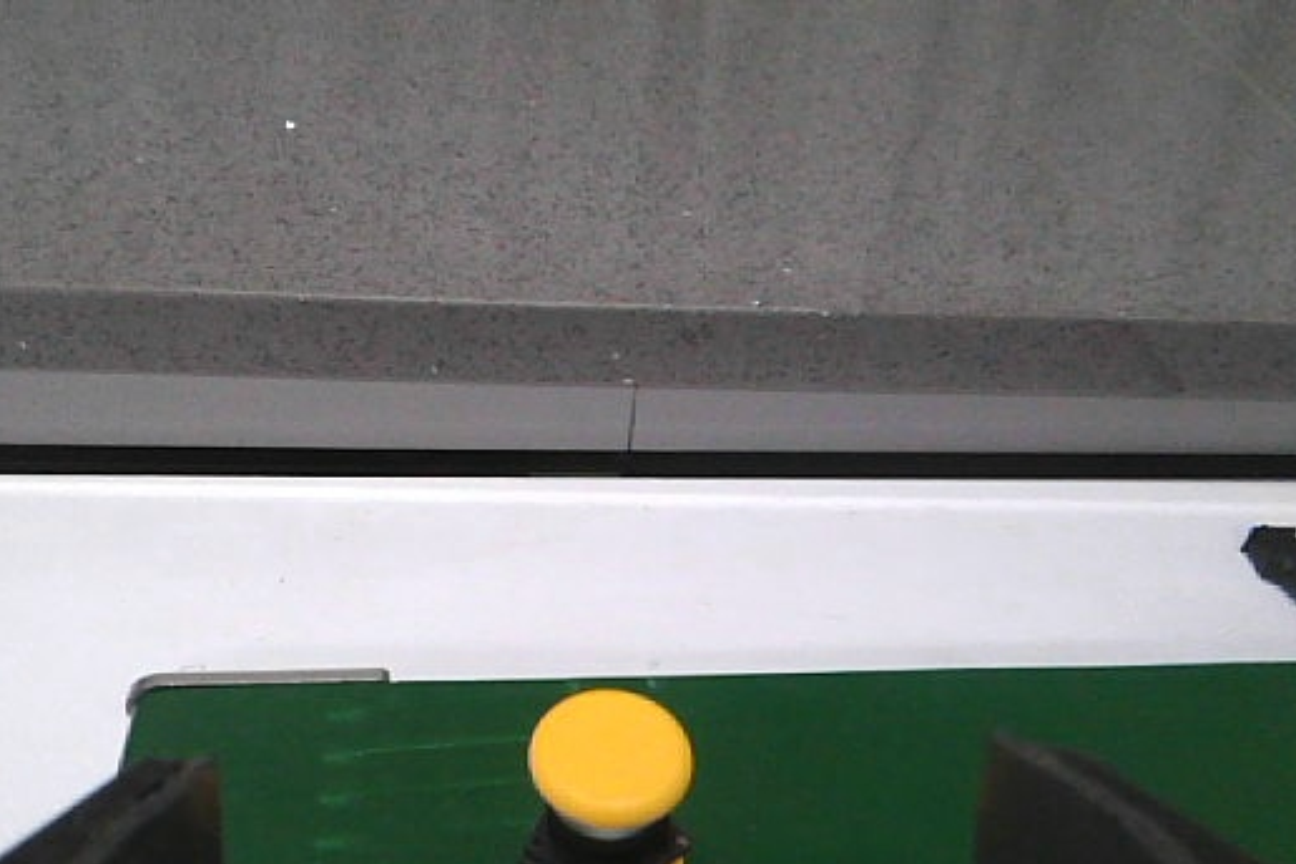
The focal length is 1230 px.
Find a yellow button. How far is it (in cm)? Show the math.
Position in the image: (609, 752)
Edges: (556, 704), (664, 812)
Apparent size = √((664 − 556)² + (812 − 704)²) = 153 px
Actual size ≈ 3.6 cm
Distance from the camera = focal length × actual size / apparent size = 1230 × 3.6 / 153 = 28.9 cm
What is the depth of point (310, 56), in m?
0.669
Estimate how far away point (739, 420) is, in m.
0.574
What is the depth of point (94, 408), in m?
0.544
